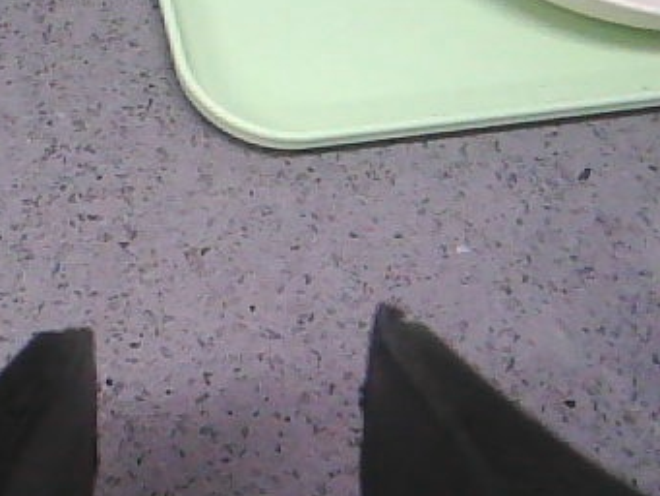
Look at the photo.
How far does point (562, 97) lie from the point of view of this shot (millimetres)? 323 mm.
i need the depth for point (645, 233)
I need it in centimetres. 30.9 cm.
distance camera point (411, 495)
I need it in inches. 3.9 in.
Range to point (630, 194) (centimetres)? 31.5 cm.
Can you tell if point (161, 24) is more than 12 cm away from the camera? Yes.
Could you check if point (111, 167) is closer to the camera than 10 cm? No.
